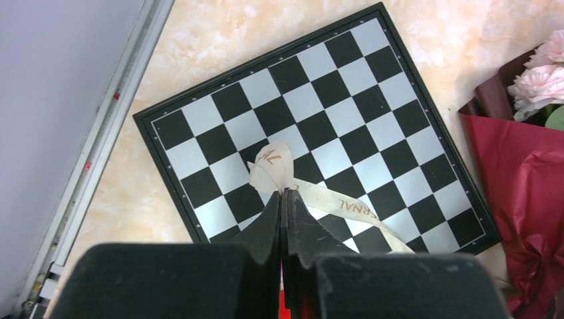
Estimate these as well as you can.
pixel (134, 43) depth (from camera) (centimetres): 36.4
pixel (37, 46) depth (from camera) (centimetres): 26.3
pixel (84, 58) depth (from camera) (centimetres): 32.0
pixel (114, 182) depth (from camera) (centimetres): 32.6
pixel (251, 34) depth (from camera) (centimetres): 34.5
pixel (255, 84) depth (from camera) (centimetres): 32.2
